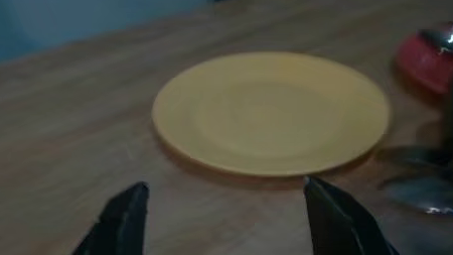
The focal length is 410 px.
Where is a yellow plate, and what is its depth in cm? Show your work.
Pixel: (256, 114)
Endpoints: (153, 114), (389, 114)
Span in the image = 389 − 153 = 236 px
True span ≈ 20.4 cm
Depth = focal length × true span ÷ span in the image = 410 × 20.4 ÷ 236 = 35.4 cm
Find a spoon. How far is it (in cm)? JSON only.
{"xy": [430, 195], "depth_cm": 28.1}
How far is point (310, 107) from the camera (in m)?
0.386
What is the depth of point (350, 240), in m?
0.080
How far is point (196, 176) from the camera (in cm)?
32.5
